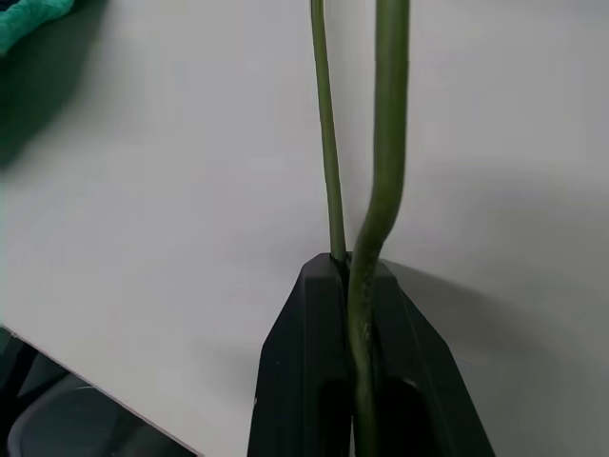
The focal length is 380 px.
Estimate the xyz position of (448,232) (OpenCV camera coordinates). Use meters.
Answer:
(0.038, 0.001, 0.096)

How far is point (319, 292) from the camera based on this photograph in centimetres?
7.2

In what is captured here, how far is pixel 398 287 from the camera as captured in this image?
2.92 inches

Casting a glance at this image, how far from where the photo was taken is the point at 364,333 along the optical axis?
6.4cm

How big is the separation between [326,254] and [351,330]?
25 millimetres

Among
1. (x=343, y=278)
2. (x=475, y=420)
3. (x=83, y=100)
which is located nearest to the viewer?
(x=475, y=420)

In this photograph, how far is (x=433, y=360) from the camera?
62 millimetres

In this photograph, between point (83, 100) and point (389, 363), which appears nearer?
point (389, 363)

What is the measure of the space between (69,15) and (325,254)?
0.463 feet

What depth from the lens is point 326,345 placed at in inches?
2.39

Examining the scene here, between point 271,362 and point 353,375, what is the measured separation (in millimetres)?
14

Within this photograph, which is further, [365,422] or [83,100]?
[83,100]

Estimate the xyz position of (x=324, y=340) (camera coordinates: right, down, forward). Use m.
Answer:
(0.004, 0.019, 0.062)

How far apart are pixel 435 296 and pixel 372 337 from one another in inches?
1.50

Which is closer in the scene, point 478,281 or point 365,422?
point 365,422

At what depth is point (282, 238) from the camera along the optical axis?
0.109 m

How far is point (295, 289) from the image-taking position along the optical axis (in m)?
0.075

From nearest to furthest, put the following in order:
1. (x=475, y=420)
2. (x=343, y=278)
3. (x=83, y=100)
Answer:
(x=475, y=420), (x=343, y=278), (x=83, y=100)

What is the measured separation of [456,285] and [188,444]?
9.9 cm

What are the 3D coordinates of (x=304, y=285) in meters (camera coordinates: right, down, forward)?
(0.001, 0.011, 0.074)

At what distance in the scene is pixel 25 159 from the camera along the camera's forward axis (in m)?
0.143

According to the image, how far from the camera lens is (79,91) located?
138 mm

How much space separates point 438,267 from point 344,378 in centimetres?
5.0
